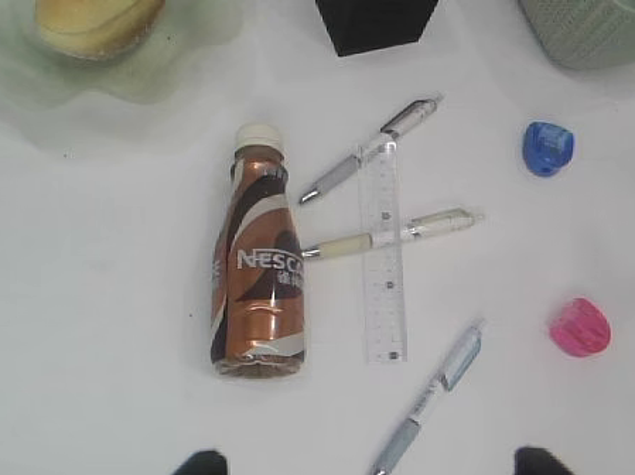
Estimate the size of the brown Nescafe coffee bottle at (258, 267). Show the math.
Actual span ~ 16.4 cm
Opposite edges: (258, 125), (258, 376)
Span in the image = 376 - 125 = 251 px
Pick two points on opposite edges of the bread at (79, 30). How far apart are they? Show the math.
Actual span ~ 7.0 cm
Opposite edges: (38, 30), (147, 30)
Span in the image = 147 - 38 = 109 px
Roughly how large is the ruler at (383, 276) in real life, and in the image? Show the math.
Actual span ~ 16.3 cm
Opposite edges: (379, 143), (386, 362)
Span in the image = sqrt((386 - 379)**2 + (362 - 143)**2) = 219 px
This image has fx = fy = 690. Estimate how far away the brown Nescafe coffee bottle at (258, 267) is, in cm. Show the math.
Depth = focal length * actual span / span in the image = 690 * 16.4 / 251 = 45.1 cm
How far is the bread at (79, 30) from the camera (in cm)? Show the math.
Depth = focal length * actual span / span in the image = 690 * 7.0 / 109 = 44.3 cm
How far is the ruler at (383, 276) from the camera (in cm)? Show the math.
Depth = focal length * actual span / span in the image = 690 * 16.3 / 219 = 51.4 cm
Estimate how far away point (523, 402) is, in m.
0.493
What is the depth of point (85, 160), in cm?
46.2
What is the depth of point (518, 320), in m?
0.508
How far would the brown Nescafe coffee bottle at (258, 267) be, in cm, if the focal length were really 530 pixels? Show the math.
Depth = focal length * actual span / span in the image = 530 * 16.4 / 251 = 34.6 cm
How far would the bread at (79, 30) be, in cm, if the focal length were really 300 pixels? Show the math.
Depth = focal length * actual span / span in the image = 300 * 7.0 / 109 = 19.3 cm
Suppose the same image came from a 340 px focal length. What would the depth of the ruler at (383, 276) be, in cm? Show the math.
Depth = focal length * actual span / span in the image = 340 * 16.3 / 219 = 25.3 cm
